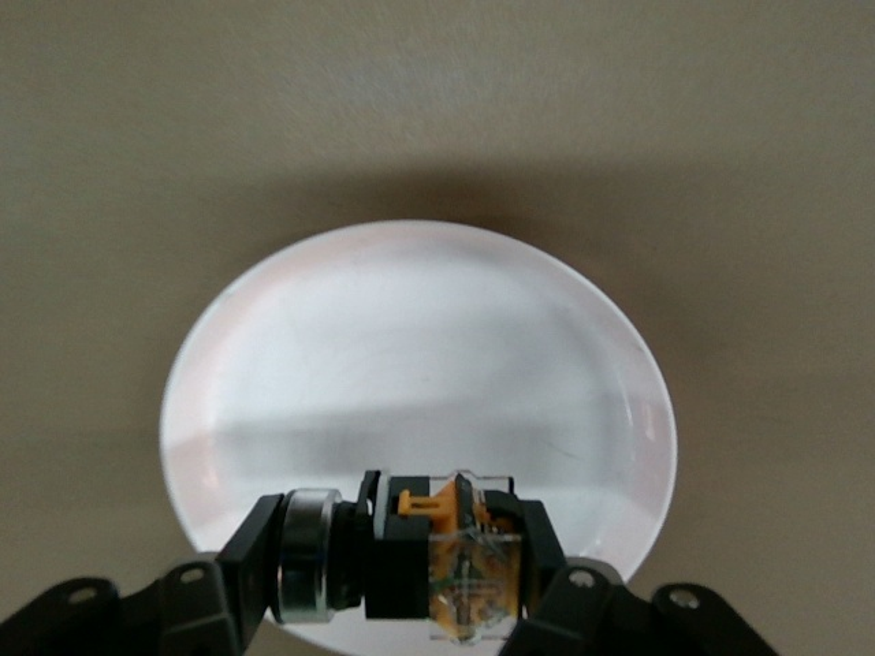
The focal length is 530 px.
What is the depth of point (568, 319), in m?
0.185
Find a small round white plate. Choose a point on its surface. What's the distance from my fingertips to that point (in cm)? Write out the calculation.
Where the fingertips would meet: at (406, 522), depth: about 16.4 cm
Small round white plate: at (402, 347), depth: about 19.5 cm
Ahead = object depth - fingertip depth = 19.5 - 16.4 = 3.1 cm
Right of the fingertips: about -0.3 cm
Down from the fingertips: about -5.3 cm
Distance = sqrt(ahead^2 + right^2 + down^2) = sqrt(3.1^2 + (-0.3)^2 + (-5.3)^2) = 6.1 cm
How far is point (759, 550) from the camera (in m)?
0.218
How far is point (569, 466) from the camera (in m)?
0.207
